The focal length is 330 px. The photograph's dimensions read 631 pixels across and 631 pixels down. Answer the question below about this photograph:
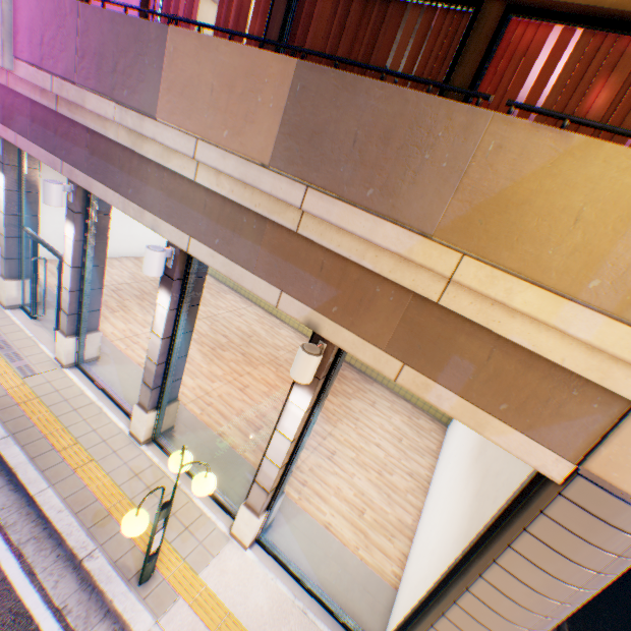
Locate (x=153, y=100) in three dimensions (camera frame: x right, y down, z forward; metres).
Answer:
(-2.17, -2.88, 4.38)

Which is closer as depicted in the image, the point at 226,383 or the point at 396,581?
the point at 396,581

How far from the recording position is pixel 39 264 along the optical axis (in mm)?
11082

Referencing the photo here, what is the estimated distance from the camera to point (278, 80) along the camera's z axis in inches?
135

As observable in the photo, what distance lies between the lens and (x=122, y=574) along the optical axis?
4766 millimetres

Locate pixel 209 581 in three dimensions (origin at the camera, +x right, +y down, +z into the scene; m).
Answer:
(-1.63, 4.08, 5.04)

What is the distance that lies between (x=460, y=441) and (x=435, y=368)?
5.33 m

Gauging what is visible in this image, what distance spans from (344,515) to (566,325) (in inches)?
238

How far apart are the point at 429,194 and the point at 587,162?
3.68 feet

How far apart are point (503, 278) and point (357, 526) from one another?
6.13m

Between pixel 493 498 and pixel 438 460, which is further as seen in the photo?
pixel 438 460

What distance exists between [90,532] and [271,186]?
228 inches

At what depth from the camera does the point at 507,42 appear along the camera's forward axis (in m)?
3.74

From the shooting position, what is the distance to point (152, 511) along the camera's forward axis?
5.62 m

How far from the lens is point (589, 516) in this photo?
2.93 meters

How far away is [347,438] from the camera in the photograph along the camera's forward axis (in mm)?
8868

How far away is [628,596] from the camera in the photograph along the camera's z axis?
7.73 m

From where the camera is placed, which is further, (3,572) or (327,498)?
(327,498)

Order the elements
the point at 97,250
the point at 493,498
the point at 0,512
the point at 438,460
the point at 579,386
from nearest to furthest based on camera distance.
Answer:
the point at 579,386, the point at 493,498, the point at 0,512, the point at 97,250, the point at 438,460

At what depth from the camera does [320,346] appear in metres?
3.99

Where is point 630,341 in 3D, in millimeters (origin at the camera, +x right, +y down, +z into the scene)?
(2395, 198, 2445)

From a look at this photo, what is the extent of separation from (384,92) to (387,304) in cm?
202

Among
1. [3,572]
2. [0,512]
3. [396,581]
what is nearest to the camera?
[3,572]
